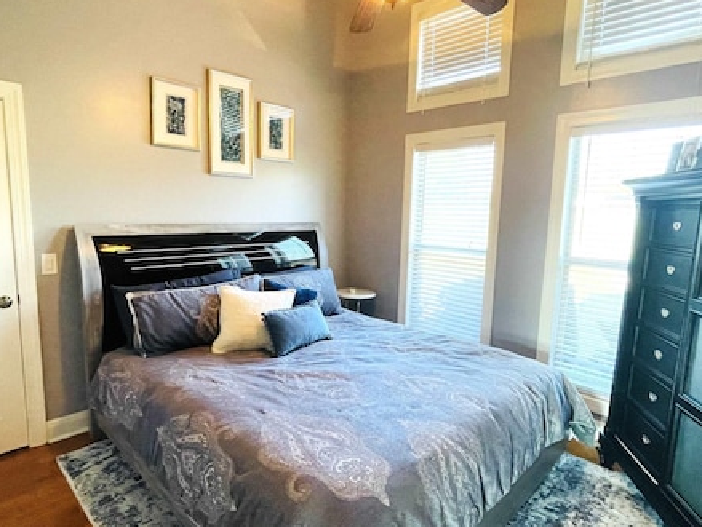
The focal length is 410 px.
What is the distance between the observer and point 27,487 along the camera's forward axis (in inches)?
82.2

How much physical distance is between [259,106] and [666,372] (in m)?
3.18

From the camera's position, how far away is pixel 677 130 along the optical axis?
2531 millimetres

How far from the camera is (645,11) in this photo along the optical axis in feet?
8.49

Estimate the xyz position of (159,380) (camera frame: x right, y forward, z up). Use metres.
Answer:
(-0.95, 1.97, -0.57)

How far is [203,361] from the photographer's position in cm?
219

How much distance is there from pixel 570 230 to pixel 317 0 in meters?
2.90

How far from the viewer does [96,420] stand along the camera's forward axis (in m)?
2.54

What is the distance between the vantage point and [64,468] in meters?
2.25

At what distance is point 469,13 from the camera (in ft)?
10.8

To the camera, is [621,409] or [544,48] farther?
[544,48]

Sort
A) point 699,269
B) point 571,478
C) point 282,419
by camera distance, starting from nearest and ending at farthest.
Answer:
point 282,419, point 699,269, point 571,478

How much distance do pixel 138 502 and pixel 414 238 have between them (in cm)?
286

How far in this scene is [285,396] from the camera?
1797 millimetres

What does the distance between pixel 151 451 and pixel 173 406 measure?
0.26 m

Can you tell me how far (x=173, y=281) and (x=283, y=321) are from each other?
88cm

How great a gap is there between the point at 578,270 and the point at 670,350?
101cm

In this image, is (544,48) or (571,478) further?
(544,48)

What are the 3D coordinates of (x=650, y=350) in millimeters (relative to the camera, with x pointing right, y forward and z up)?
(1523, 2207, -445)

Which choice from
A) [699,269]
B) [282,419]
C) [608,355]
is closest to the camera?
[282,419]

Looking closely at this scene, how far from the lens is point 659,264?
217 cm

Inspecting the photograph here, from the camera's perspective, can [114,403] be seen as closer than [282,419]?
No

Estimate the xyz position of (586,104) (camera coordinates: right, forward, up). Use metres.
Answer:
(1.55, 2.82, 1.06)
